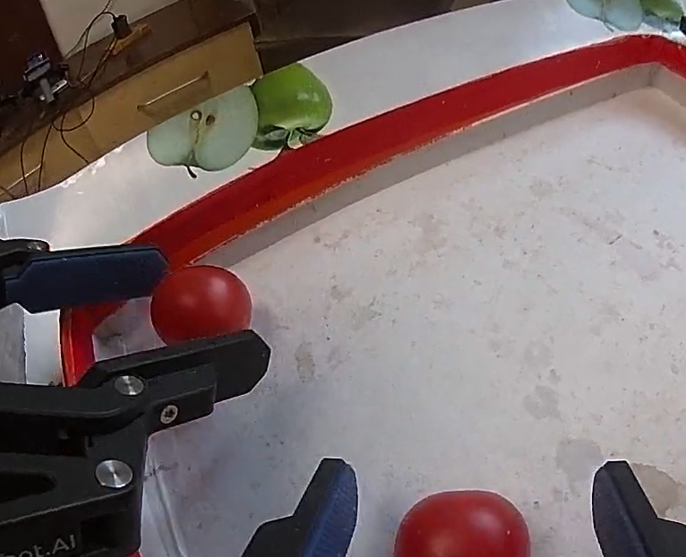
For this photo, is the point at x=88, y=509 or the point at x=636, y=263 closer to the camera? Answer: the point at x=88, y=509
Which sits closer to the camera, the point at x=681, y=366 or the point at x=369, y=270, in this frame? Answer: the point at x=681, y=366
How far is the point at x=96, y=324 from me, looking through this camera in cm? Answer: about 19.5cm
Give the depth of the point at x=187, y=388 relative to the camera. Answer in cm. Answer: about 12.2cm
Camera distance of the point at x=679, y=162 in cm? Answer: about 20.3cm
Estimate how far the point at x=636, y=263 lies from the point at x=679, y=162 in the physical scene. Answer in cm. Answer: about 6.9cm
